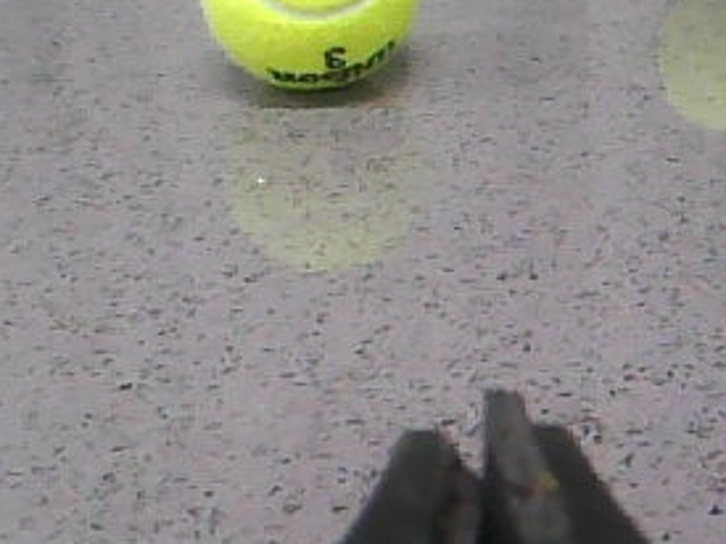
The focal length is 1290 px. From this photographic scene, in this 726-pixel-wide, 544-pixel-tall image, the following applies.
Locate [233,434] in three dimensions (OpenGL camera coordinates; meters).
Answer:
(-0.024, -0.031, -0.250)

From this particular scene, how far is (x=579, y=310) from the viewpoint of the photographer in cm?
28.1

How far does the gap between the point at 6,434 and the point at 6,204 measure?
106mm

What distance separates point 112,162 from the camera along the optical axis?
1.203 feet

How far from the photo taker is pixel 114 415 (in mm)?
259

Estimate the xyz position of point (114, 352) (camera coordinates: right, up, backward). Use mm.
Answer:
(-52, -17, -279)

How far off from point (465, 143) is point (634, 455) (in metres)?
0.15

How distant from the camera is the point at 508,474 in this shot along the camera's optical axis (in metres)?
0.10

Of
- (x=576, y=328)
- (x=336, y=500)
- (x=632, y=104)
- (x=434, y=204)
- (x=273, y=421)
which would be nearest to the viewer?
(x=336, y=500)

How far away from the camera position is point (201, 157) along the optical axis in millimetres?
367

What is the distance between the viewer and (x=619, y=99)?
38.8cm

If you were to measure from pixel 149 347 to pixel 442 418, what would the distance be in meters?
0.07

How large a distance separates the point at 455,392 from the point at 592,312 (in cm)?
4.2

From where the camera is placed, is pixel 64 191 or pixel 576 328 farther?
pixel 64 191

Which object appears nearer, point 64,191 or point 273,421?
point 273,421

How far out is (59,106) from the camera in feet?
1.34

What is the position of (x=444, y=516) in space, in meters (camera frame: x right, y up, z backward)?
(0.006, -0.019, -0.103)

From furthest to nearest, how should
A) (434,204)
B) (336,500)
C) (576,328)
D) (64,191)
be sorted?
(64,191) > (434,204) > (576,328) > (336,500)

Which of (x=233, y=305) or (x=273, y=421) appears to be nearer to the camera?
(x=273, y=421)

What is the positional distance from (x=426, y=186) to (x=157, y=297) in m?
0.08

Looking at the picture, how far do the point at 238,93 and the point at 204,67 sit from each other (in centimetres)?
3.0

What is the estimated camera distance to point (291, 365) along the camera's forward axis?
0.27m

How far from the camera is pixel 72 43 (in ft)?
1.51
